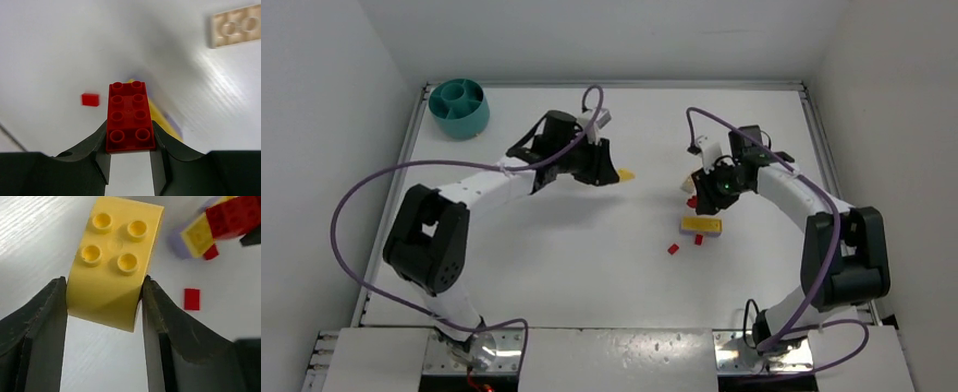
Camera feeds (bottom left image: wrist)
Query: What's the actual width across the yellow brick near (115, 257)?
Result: It measures about 30 mm.
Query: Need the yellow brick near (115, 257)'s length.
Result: My estimate is 55 mm.
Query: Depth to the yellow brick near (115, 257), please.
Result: Looks like 140 mm.
